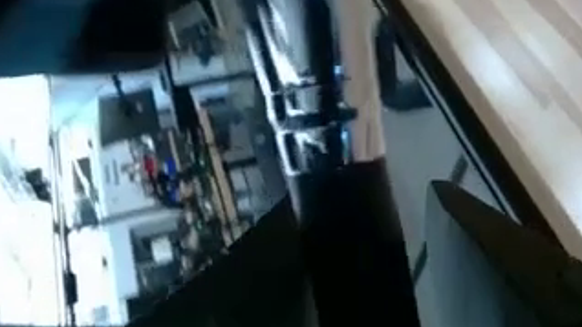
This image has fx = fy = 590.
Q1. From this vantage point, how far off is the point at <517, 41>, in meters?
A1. About 0.40 m.

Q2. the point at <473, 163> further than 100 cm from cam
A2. Nope.

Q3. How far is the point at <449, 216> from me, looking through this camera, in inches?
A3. That's 4 in.

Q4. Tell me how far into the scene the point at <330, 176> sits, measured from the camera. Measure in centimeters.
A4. The depth is 8 cm.

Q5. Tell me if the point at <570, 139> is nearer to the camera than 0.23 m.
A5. Nope.

